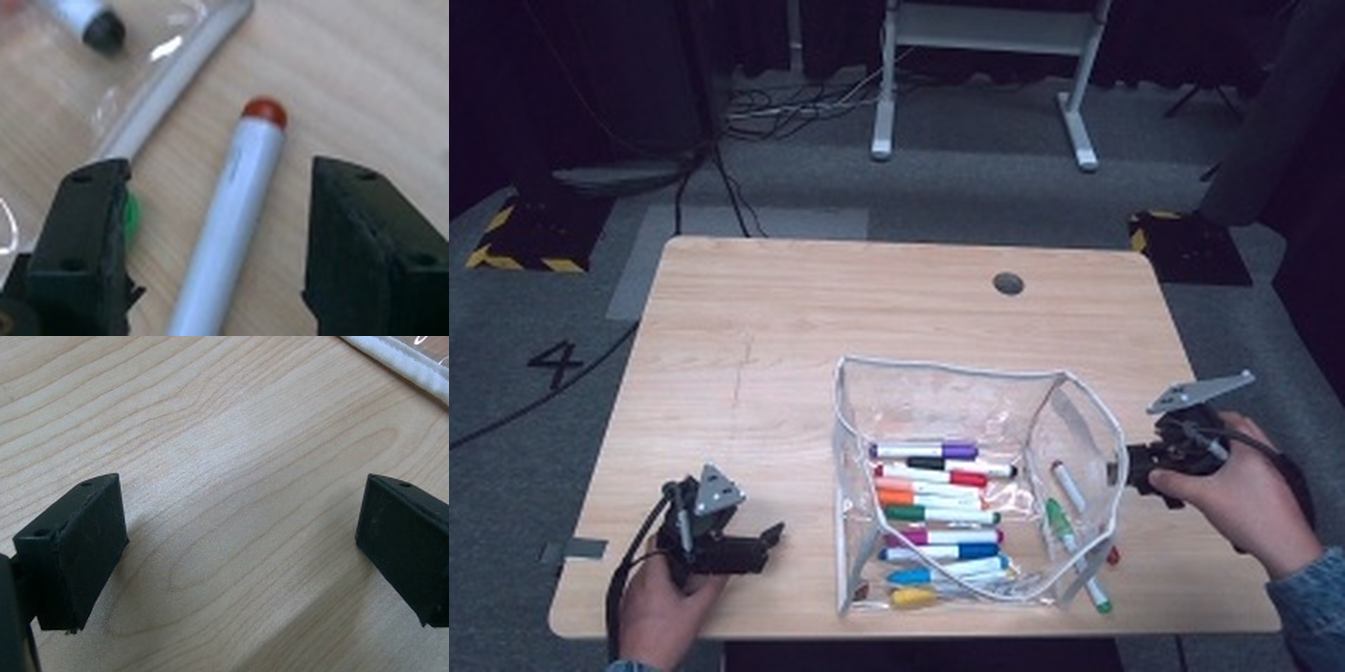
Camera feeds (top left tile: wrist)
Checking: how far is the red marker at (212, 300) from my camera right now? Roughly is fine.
about 19 cm
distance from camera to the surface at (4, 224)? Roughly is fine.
about 21 cm
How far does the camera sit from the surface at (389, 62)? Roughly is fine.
about 22 cm
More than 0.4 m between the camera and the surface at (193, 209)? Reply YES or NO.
NO
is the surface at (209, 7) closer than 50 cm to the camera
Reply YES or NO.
YES
